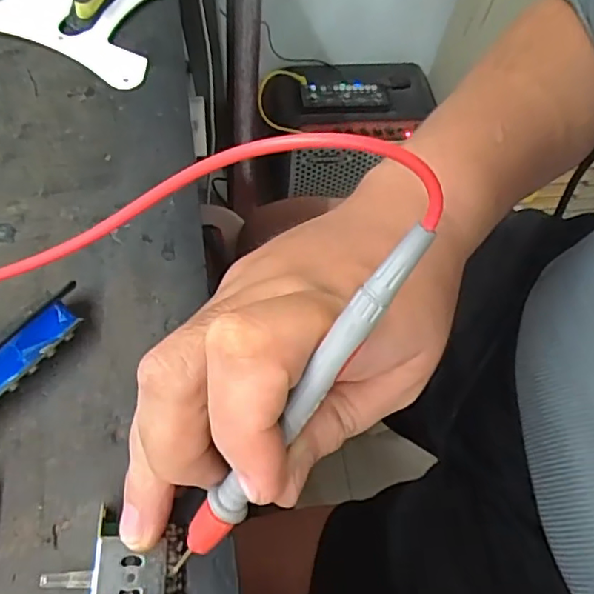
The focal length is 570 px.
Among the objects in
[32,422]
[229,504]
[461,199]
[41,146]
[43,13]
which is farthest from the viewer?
[43,13]

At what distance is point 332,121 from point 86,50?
752 millimetres

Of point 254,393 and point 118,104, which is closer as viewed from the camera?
point 254,393

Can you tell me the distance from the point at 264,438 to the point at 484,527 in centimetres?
29.0

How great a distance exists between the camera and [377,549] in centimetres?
39.5

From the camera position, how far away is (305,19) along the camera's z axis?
3.239 ft

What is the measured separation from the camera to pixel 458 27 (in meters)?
1.046

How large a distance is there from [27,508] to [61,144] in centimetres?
18.2

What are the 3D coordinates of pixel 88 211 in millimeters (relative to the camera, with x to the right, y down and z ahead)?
(-105, -43, 274)

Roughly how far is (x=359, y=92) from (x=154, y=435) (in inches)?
38.20

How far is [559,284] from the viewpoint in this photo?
412 mm

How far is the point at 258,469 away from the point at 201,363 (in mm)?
34

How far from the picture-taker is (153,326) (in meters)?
0.251

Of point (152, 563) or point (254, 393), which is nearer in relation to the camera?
point (254, 393)

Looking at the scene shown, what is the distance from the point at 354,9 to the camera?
0.994 m

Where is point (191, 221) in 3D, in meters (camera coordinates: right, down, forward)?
(-0.054, -0.038, 0.281)

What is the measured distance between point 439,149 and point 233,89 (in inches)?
28.02

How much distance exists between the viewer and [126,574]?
0.195 metres

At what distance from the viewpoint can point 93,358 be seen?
9.42 inches

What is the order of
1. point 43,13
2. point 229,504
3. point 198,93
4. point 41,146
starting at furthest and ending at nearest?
point 198,93 → point 43,13 → point 41,146 → point 229,504

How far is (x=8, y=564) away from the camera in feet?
0.661

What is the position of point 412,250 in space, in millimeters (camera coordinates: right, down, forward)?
(30, -13, 151)
